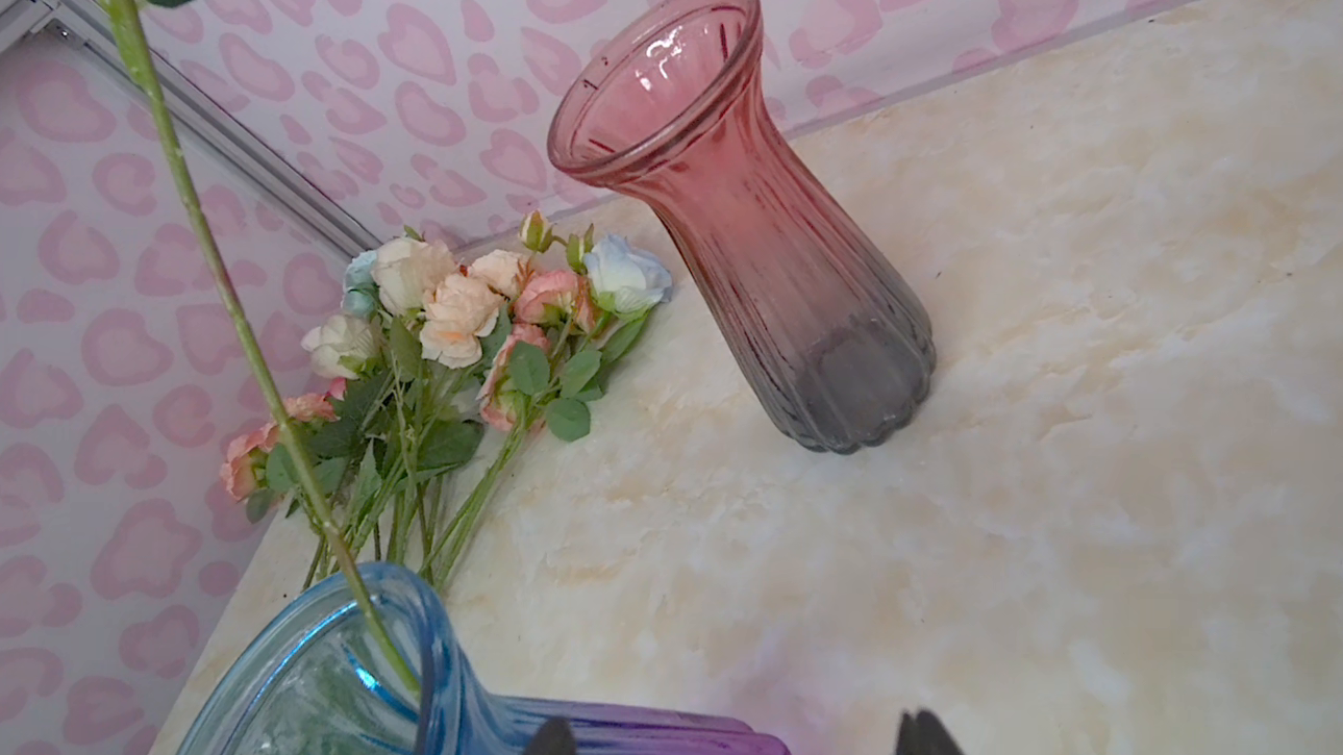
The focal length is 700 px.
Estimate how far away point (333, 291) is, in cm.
86.8
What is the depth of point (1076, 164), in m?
0.418
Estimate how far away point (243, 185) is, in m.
0.795
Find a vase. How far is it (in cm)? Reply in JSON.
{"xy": [665, 132], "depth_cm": 23.8}
